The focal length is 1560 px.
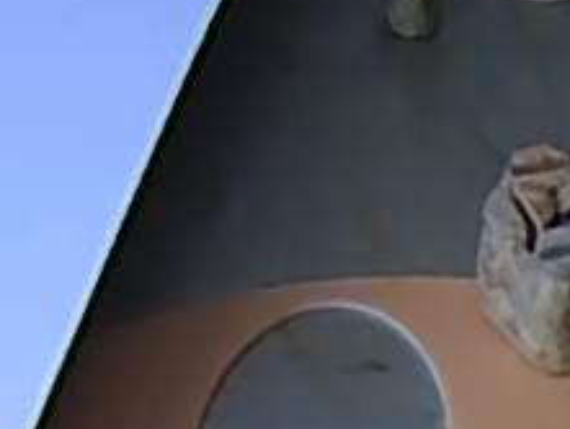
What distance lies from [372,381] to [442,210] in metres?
0.103

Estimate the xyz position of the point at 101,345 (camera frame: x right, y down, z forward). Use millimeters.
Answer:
(-66, 47, 577)

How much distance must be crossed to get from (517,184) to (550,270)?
0.133 ft

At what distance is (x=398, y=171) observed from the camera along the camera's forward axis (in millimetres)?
658

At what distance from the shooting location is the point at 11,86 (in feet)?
2.096

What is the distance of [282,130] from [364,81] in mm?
48

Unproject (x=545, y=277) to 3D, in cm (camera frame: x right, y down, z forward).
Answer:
(9.0, 2.2, 53.7)

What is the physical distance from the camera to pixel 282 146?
0.666 m

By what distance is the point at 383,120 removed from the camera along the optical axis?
68.1 cm

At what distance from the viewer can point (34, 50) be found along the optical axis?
65.9 cm

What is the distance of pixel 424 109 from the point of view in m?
0.685

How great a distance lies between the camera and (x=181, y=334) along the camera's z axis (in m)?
0.582

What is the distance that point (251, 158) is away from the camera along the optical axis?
657 mm

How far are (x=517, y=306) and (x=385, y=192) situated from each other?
0.362 ft

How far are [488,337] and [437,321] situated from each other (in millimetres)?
20

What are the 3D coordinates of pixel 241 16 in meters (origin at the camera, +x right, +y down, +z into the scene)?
(-0.020, -0.090, 0.715)

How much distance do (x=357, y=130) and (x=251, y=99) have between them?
48mm

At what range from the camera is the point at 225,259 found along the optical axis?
60.9 cm
